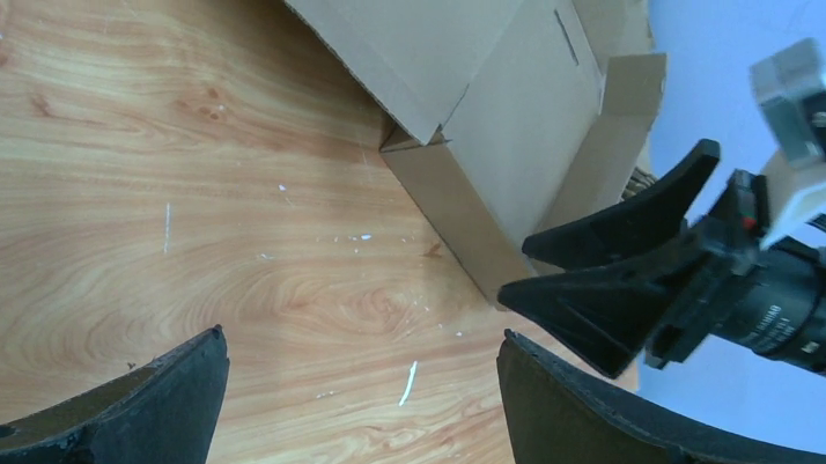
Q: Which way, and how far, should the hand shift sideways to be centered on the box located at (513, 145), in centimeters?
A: 13.0 centimeters right.
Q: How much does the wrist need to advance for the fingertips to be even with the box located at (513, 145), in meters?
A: 0.296 meters.
